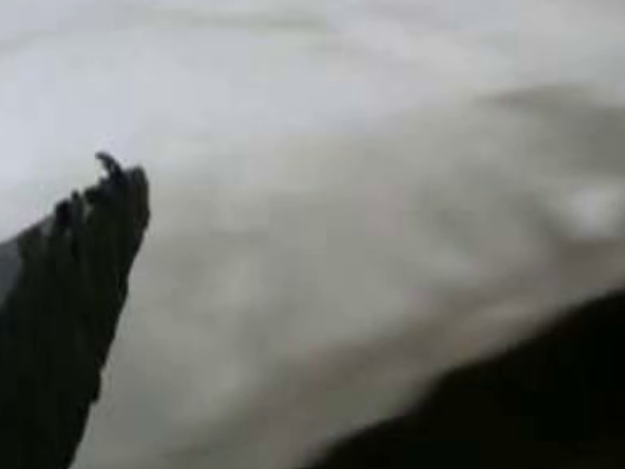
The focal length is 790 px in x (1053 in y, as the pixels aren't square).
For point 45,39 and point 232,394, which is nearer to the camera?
point 232,394

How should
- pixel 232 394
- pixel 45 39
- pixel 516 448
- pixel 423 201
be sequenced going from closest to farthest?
pixel 232 394, pixel 423 201, pixel 45 39, pixel 516 448

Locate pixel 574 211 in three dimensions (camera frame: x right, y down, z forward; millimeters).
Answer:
(267, -18, 769)

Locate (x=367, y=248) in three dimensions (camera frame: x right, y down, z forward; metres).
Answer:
(0.049, 0.008, 0.672)

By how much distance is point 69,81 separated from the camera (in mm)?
819

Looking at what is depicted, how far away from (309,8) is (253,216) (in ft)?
1.45

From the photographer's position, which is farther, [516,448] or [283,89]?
[516,448]

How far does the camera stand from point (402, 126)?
28.53 inches

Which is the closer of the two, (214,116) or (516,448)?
(214,116)

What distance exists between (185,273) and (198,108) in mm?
146

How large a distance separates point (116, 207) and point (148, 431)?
47.3 centimetres

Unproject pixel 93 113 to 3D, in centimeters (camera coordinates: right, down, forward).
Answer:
(-18.3, -7.9, 68.6)

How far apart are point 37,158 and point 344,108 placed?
269 mm

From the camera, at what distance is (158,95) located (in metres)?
0.75

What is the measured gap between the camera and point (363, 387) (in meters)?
0.68

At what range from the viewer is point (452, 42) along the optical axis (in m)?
0.84

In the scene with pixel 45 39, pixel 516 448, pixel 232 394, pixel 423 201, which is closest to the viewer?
pixel 232 394

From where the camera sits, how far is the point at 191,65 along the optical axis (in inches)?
34.55

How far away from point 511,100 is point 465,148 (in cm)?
7.0

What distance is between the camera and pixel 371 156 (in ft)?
2.29

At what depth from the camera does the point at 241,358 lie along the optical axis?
60.5 centimetres

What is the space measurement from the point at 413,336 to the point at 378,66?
25.2 centimetres

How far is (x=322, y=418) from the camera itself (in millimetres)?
657
